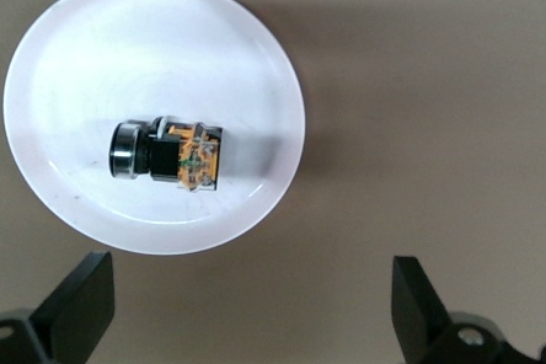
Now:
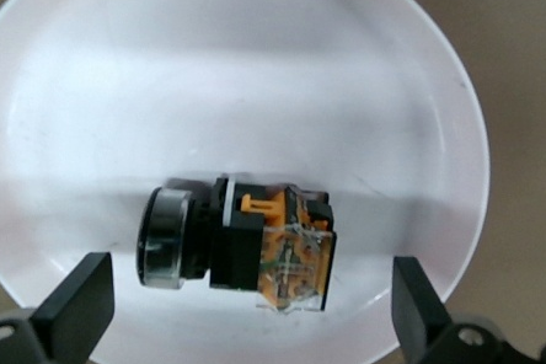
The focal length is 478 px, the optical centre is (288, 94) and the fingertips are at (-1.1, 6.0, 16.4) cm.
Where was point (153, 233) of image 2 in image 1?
[118, 145]
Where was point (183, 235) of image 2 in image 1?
[135, 147]
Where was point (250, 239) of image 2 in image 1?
[172, 147]
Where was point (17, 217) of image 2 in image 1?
[37, 142]
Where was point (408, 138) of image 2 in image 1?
[266, 97]
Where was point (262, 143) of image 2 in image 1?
[183, 99]
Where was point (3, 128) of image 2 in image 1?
[29, 89]
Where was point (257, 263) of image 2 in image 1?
[177, 161]
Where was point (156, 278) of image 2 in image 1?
[121, 172]
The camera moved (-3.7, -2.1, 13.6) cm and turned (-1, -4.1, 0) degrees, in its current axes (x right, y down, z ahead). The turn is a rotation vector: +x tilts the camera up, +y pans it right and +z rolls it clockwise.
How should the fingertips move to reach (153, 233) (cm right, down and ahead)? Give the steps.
Same point in image 1: (118, 145)
Lens distortion: small
Corrected for the turn = (118, 145) rotated by (1, 4.1, 0) degrees = (156, 136)
Disparity in y = 136 - 233 = -97 px
Pixels from centre = 136 - 94 = 42 px
Depth = (focal length × move down - pixels from centre × move ahead) / disparity = (478 × (-2.1) - 42 × 13.6) / (-97) = (-1003.8 - 571.2) / (-97) = -1575 / (-97) = 16.2 cm
Right of the camera = (x - centre x) × depth / focal length = (153 - 288) × 16.2 / 478 = -4.6 cm
Down from the camera = (y - centre y) × depth / focal length = (233 - 94) × 16.2 / 478 = 4.7 cm
Offset = (right, down, depth) - fingertips = (-4.6, 4.7, 16.2) - (-1.1, 6.0, 16.4) = (-3.5, -1.3, -0.2) cm
Between the fingers? maybe
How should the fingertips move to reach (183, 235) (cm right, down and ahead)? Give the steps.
Same point in image 1: (135, 147)
Lens distortion: small
Corrected for the turn = (135, 147) rotated by (1, 4.1, 0) degrees = (172, 138)
Disparity in y = 138 - 235 = -97 px
Pixels from centre = 138 - 94 = 44 px
Depth = (focal length × move down - pixels from centre × move ahead) / disparity = (478 × (-2.1) - 44 × 13.6) / (-97) = (-1003.8 - 598.4) / (-97) = -1602.2 / (-97) = 16.5 cm
Right of the camera = (x - centre x) × depth / focal length = (183 - 288) × 16.5 / 478 = -3.6 cm
Down from the camera = (y - centre y) × depth / focal length = (235 - 94) × 16.5 / 478 = 4.9 cm
Offset = (right, down, depth) - fingertips = (-3.6, 4.9, 16.5) - (-1.1, 6.0, 16.4) = (-2.5, -1.1, 0.1) cm
Between the fingers? maybe
